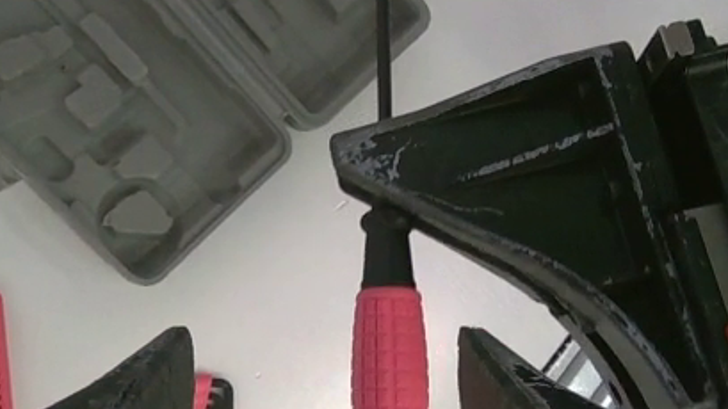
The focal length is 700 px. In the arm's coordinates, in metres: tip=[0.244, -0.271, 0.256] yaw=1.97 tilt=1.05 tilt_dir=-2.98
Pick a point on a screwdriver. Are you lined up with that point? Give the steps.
Screwdriver: at (390, 354)
Going straight down, the gripper lands at: (160, 350)
Error right in the image ~ 0.032 m
Error up in the image ~ -0.002 m
Image right, in the arm's axes = (cos(yaw), sin(yaw)) = (cos(1.97), sin(1.97)) = (-0.389, 0.921)
Image up, in the arm's axes = (-sin(yaw), cos(yaw)) = (-0.921, -0.389)
Move = error right * image right + error up * image up = 0.032 * (-0.389, 0.921) + (-0.002) * (-0.921, -0.389) = (-0.011, 0.030) m
Goal = tip + move = (0.244, -0.271) + (-0.011, 0.030) = (0.233, -0.241) m
Length of the move = sqrt((-0.011)**2 + 0.030**2) = 0.032 m
Lined up (within 0.02 m)? 0.032 >= 0.02, so no
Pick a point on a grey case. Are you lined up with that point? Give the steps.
Grey case: at (129, 25)
Going straight down, the gripper lands at: (160, 350)
Error right in the image ~ -0.023 m
Error up in the image ~ 0.177 m
Image right, in the arm's axes = (cos(yaw), sin(yaw)) = (cos(1.97), sin(1.97)) = (-0.389, 0.921)
Image up, in the arm's axes = (-sin(yaw), cos(yaw)) = (-0.921, -0.389)
Move = error right * image right + error up * image up = -0.023 * (-0.389, 0.921) + 0.177 * (-0.921, -0.389) = (-0.154, -0.090) m
Goal = tip + move = (0.244, -0.271) + (-0.154, -0.090) = (0.090, -0.361) m
Length of the move = sqrt((-0.154)**2 + (-0.090)**2) = 0.178 m
Lined up (within 0.02 m)? 0.178 >= 0.02, so no
